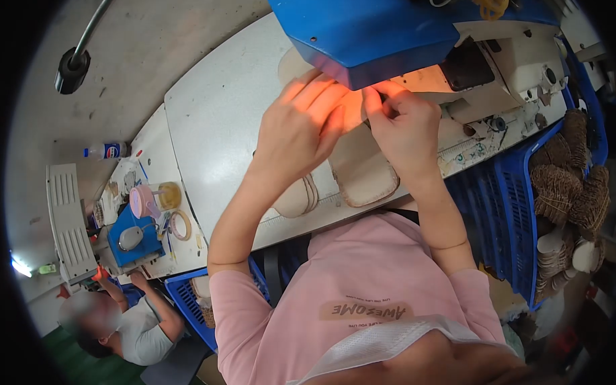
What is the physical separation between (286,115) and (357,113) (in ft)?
0.251

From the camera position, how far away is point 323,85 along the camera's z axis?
178 mm

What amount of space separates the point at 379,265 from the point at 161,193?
596mm

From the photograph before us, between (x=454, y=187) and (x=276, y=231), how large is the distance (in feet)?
2.847

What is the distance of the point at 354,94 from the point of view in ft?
0.654

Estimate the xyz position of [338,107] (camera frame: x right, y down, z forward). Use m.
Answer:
(0.031, -0.088, 0.198)

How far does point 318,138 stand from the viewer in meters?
0.196

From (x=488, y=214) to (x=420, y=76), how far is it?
0.694 metres

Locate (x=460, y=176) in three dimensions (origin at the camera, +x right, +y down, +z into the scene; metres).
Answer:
(0.644, -0.064, 0.701)

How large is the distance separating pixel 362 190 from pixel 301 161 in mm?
134

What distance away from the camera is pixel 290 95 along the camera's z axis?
0.611 ft

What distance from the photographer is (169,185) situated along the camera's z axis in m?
0.507

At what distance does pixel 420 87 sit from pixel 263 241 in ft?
1.405

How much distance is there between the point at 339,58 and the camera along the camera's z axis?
3.89 inches

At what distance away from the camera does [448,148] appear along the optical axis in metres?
0.338

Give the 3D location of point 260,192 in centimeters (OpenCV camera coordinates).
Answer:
(-5.1, 0.0, 22.0)

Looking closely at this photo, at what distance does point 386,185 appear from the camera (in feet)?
0.947

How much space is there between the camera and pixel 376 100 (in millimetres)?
180
